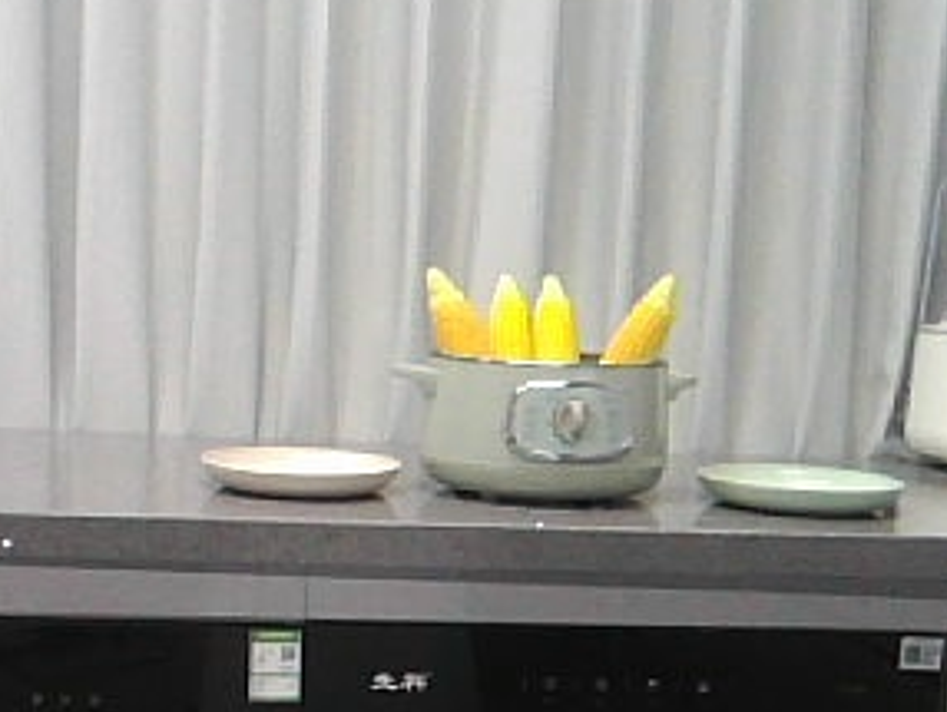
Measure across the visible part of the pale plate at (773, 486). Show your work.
Physical size: about 18.1 cm
Endpoints: (699, 480), (894, 496)
Apparent size = sqrt((894 - 699)^2 + (496 - 480)^2) = 196 px
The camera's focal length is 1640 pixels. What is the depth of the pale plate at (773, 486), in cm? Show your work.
Distance from the camera = focal length * physical size / apparent size = 1640 * 18.1 / 196 = 151.4 cm
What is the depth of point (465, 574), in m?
1.434
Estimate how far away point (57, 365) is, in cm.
201.5
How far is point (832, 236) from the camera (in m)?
2.020
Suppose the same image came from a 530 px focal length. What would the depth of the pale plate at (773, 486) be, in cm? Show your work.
Distance from the camera = focal length * physical size / apparent size = 530 * 18.1 / 196 = 48.9 cm
